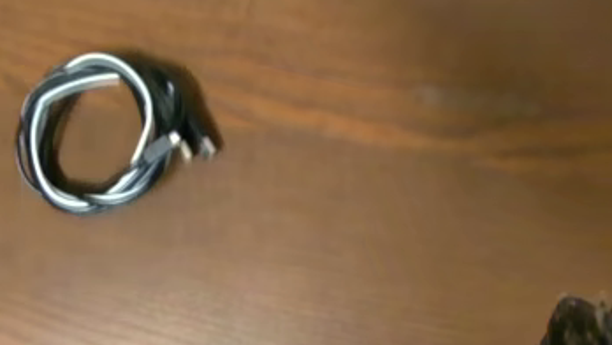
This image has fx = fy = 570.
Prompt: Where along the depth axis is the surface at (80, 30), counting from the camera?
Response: 42.3 cm

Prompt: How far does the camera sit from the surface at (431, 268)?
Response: 38.3 cm

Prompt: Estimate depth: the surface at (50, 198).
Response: 37.8 cm

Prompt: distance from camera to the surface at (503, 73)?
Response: 40.7 cm

